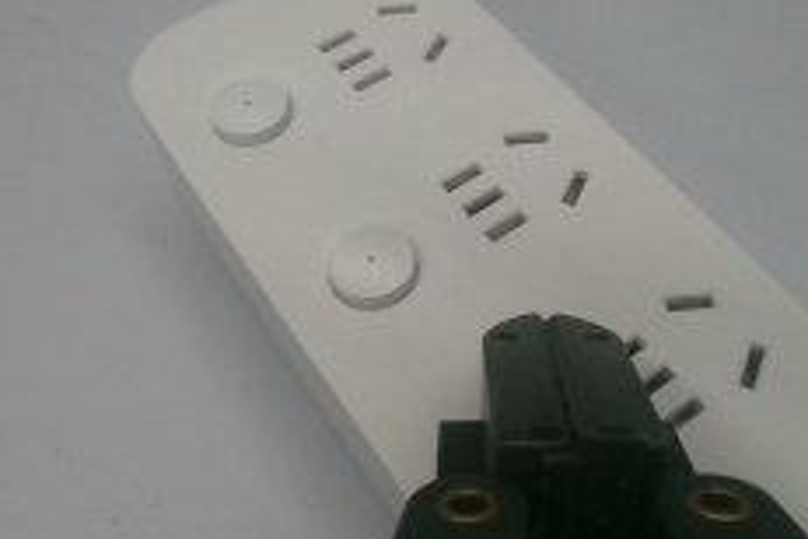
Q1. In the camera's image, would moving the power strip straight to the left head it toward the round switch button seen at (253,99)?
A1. yes

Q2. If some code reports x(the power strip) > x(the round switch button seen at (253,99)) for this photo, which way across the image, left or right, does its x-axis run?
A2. right

